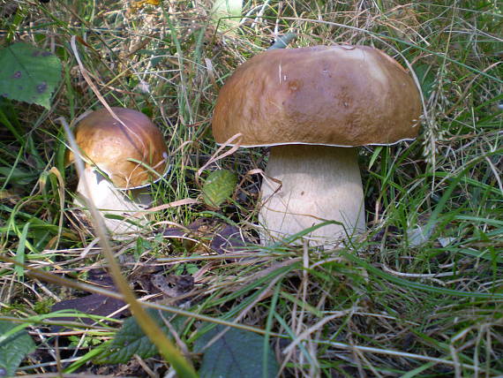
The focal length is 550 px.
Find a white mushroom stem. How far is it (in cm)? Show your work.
Location: (311, 192)
Edges: (261, 195), (363, 191)
Span in pixels = sqrt((363 - 261)^2 + (195 - 191)^2) = 102 px
Real span: about 7.2 cm
Depth = focal length * real span / span in pixels = 550 * 7.2 / 102 = 38.8 cm
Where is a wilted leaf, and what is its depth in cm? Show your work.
Location: (219, 187)
Edges: (206, 204), (230, 171)
Span in pixels = sqrt((230 - 206)^2 + (204 - 171)^2) = 41 px
Real span: about 3.1 cm
Depth = focal length * real span / span in pixels = 550 * 3.1 / 41 = 41.6 cm
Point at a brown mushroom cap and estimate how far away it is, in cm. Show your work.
Location: (318, 98)
Edges: (217, 102), (418, 96)
Span in pixels = sqrt((418 - 217)^2 + (102 - 96)^2) = 201 px
Real span: about 12.5 cm
Depth = focal length * real span / span in pixels = 550 * 12.5 / 201 = 34.2 cm
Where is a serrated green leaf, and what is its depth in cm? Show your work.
Location: (135, 339)
Edges: (94, 362), (181, 316)
Span in pixels = sqrt((181 - 94)^2 + (362 - 316)^2) = 98 px
Real span: about 4.9 cm
Depth = focal length * real span / span in pixels = 550 * 4.9 / 98 = 27.5 cm
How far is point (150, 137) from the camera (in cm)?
43.4
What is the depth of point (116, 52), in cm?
55.6
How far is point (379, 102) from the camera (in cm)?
34.0
